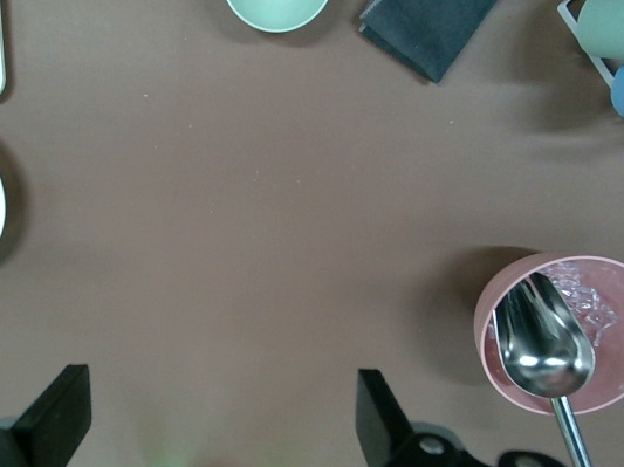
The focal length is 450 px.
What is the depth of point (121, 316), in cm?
63.1
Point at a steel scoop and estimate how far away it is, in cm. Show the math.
Pixel: (547, 352)
Edge pixels: (532, 394), (594, 355)
Size in the image = sqrt((594 - 532)^2 + (394 - 355)^2) = 73 px
Actual size ≈ 8.1 cm
Distance from the camera = focal length * actual size / size in the image = 450 * 8.1 / 73 = 49.9 cm
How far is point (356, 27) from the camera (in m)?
0.525
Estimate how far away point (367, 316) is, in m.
0.609
